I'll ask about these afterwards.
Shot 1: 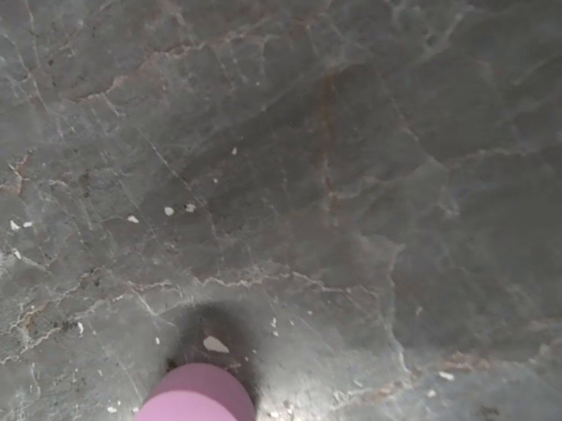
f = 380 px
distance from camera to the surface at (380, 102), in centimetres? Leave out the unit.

12.0

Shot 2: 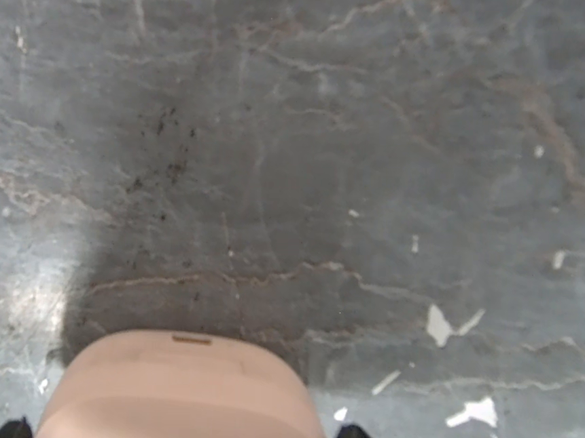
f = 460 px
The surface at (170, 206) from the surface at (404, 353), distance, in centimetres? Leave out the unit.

6.2

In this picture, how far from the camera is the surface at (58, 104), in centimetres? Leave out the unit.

8.2

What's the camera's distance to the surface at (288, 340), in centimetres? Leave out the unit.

10.9

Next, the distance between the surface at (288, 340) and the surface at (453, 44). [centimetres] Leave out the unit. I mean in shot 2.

6.6

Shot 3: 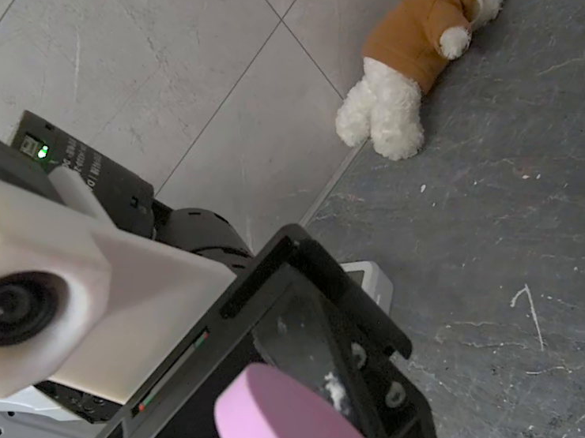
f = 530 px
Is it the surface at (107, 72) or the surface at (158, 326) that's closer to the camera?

surface at (158, 326)

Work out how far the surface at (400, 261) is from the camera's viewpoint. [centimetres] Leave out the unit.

64.2

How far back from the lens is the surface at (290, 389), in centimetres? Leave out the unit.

9.3

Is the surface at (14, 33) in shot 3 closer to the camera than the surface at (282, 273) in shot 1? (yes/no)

No.

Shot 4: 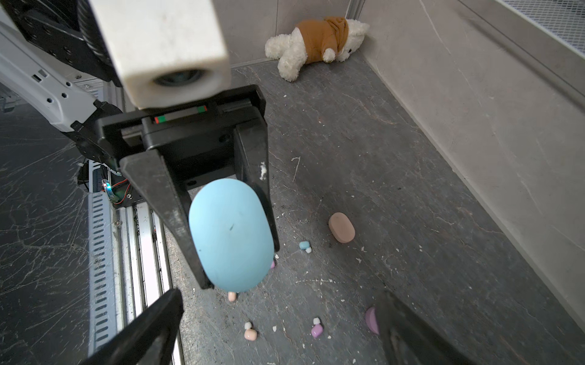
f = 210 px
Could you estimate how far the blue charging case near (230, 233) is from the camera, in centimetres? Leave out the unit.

10.9

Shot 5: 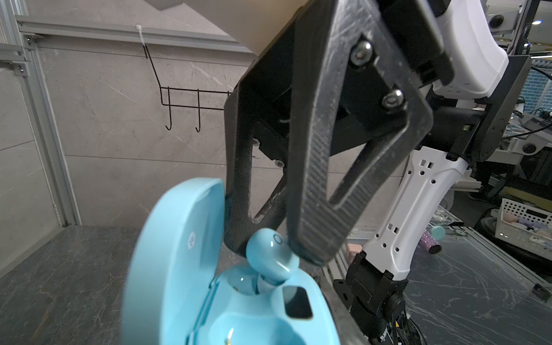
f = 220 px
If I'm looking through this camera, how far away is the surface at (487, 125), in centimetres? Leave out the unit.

29.0

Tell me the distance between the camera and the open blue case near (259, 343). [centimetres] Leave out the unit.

6.2

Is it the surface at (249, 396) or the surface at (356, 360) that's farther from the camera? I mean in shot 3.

surface at (356, 360)

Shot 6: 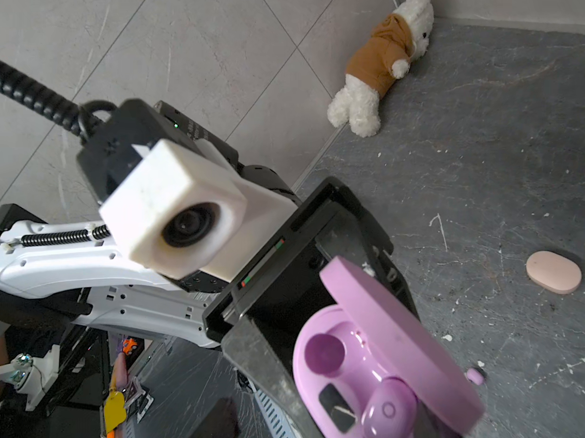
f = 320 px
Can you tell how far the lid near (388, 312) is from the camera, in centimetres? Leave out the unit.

8.1

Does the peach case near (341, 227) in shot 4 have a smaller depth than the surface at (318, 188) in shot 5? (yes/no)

No.

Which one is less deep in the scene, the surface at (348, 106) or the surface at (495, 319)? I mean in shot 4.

surface at (495, 319)

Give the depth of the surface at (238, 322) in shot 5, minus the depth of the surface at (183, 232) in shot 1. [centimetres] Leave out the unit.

-6.0

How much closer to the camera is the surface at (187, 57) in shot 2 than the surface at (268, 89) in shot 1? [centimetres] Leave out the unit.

3.7

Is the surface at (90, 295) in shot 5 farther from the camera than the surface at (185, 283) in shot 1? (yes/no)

Yes.

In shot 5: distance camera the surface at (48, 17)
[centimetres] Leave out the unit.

46.0

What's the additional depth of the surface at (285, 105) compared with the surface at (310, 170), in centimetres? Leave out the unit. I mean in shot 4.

8.7

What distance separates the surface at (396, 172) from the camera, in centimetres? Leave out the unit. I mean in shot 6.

62.3

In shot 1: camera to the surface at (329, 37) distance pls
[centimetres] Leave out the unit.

11.9

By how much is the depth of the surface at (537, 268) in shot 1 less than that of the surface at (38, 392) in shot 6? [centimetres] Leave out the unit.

103.7

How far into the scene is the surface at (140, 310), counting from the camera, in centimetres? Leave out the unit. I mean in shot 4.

35.2

